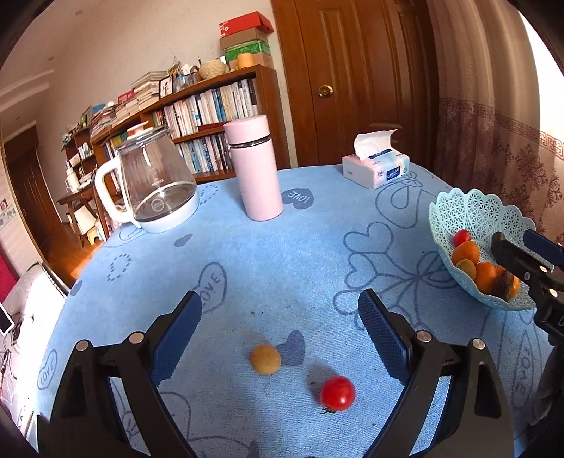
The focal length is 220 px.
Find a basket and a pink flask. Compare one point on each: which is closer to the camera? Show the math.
Basket: at (451, 217), depth ≈ 24.4 cm
Pink flask: at (247, 135), depth ≈ 27.3 cm
Depths: 24.4 < 27.3
Closer: basket
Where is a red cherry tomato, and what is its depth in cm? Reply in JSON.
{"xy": [337, 395], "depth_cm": 11.7}
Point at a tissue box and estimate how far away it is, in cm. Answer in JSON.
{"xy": [373, 172], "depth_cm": 36.3}
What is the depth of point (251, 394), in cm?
14.3
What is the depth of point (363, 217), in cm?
31.4
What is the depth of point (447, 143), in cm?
68.2
